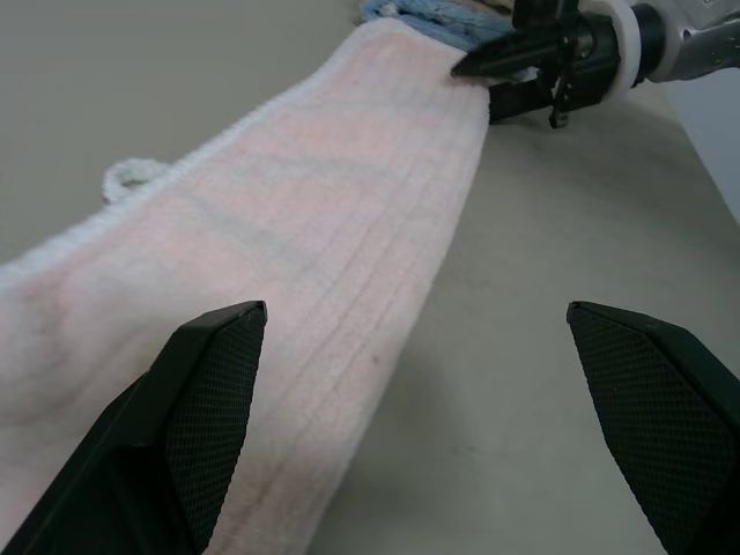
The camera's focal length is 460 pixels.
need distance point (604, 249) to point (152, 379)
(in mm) 233 mm
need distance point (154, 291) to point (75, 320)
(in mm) 24 mm
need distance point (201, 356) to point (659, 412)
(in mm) 73 mm
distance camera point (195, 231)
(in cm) 17 cm
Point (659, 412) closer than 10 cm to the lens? yep
